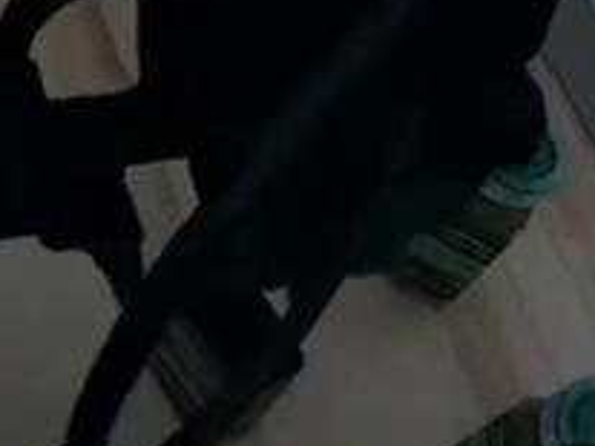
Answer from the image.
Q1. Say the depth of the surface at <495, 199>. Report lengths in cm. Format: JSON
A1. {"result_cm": 40.3}

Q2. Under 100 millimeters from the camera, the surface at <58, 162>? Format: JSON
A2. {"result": false}

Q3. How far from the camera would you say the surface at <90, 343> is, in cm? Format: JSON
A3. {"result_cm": 42.0}

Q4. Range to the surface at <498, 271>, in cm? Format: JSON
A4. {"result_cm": 50.7}

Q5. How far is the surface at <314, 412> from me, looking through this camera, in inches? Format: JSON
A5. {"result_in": 17.1}

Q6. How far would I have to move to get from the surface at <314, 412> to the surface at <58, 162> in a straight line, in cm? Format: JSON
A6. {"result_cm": 22.6}

